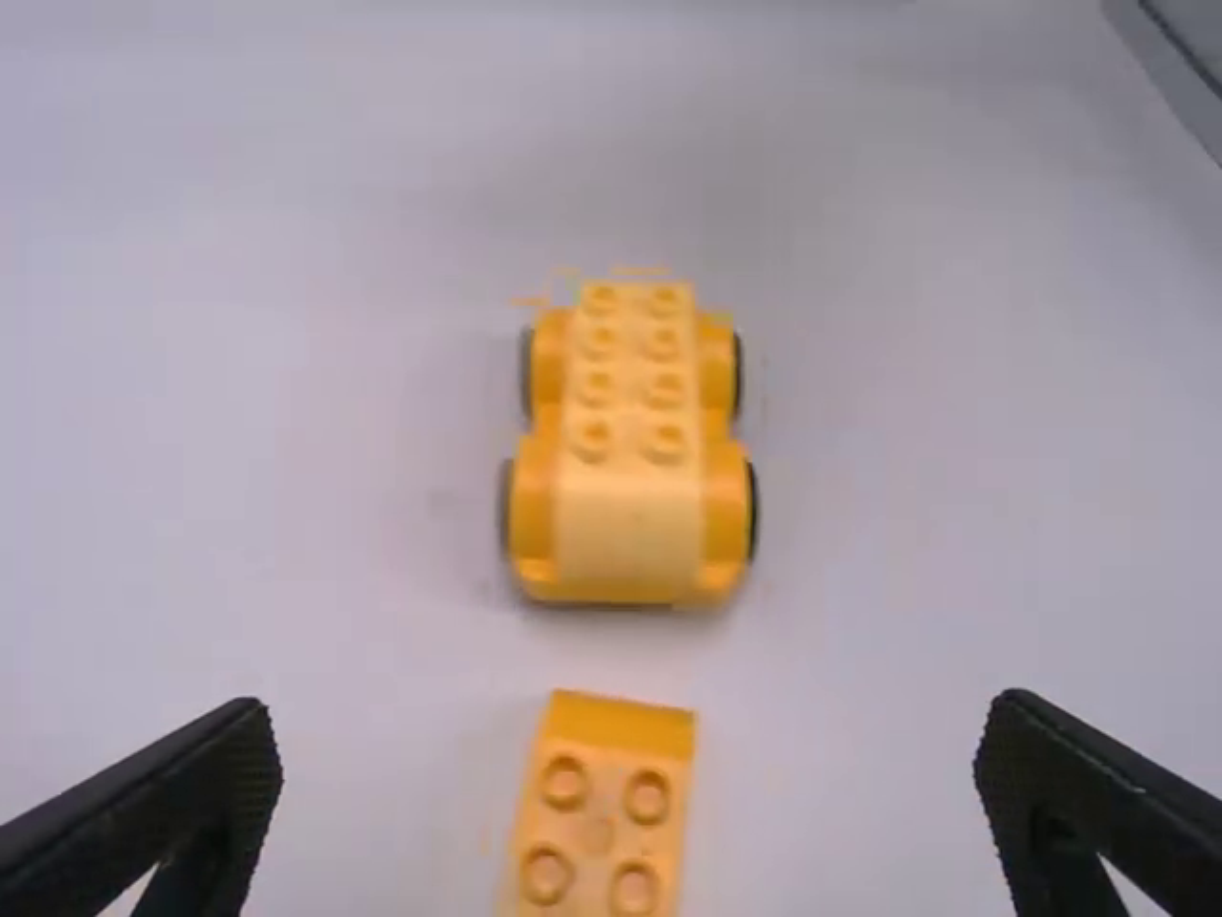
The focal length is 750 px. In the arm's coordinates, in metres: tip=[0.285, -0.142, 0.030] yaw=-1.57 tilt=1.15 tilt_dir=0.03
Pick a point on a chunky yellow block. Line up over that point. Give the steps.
Chunky yellow block: pixel (608, 774)
Where the gripper would land: (646, 834)
Offset right in the image: about -0.007 m
Offset up in the image: about 0.010 m
Image right, in the arm's axes = (cos(yaw), sin(yaw)) = (cos(-1.57), sin(-1.57)) = (0.001, -1.000)
Image up, in the arm's axes = (-sin(yaw), cos(yaw)) = (1.000, 0.001)
Move = offset right * image right + offset up * image up = -0.007 * (0.001, -1.000) + 0.010 * (1.000, 0.001) = (0.010, 0.007) m
New position = tip + move = (0.285, -0.142) + (0.010, 0.007) = (0.295, -0.135) m
Distance to move = sqrt(0.010^2 + 0.007^2) = 0.012 m
Lined up before moving (within 0.02 m)? 0.012 < 0.02, so yes
